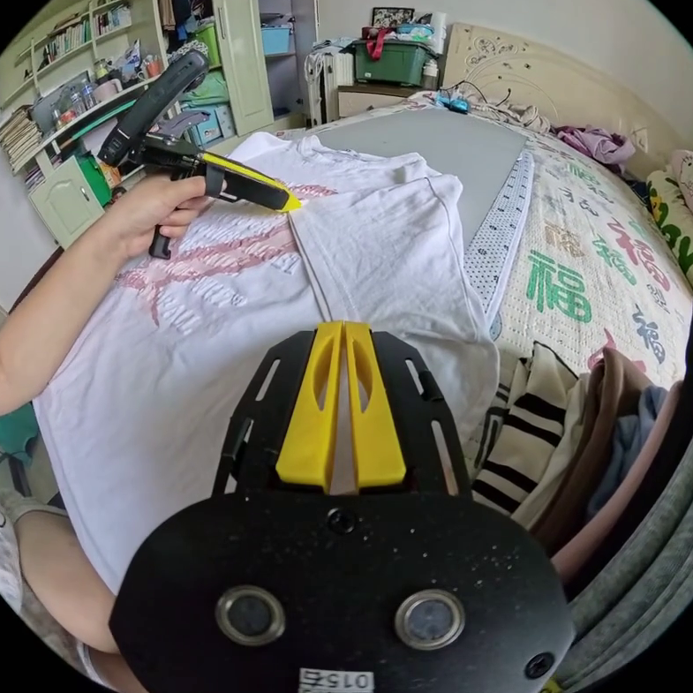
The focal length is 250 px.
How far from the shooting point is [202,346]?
0.200 m

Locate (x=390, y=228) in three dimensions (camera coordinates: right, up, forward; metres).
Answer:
(0.050, 0.134, 0.262)

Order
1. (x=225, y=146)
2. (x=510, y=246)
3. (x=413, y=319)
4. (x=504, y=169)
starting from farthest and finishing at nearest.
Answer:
1. (x=225, y=146)
2. (x=504, y=169)
3. (x=510, y=246)
4. (x=413, y=319)

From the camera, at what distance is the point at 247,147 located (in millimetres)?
416

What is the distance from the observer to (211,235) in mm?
280

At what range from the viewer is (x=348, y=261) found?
9.51 inches

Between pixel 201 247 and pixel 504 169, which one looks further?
pixel 504 169

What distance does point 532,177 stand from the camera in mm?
414

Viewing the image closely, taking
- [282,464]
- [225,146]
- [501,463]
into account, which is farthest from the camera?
[225,146]

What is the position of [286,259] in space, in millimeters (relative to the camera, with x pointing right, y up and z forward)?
(-64, 91, 249)

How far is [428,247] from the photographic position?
24.1cm

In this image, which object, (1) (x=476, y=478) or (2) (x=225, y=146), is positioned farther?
(2) (x=225, y=146)

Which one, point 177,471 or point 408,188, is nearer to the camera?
point 177,471

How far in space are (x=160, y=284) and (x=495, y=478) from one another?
0.376 m

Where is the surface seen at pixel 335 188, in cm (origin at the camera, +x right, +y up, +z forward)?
(-1.7, 23.4, 32.5)

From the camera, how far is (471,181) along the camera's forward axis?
0.359 meters

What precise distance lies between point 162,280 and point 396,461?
1.026 feet

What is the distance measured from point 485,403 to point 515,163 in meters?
0.667

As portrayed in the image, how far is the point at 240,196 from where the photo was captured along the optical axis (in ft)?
0.791

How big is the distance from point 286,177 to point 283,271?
23.8 cm

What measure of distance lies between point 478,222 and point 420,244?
13.4 cm

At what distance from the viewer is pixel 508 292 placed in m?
0.240

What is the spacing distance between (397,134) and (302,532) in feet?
2.527
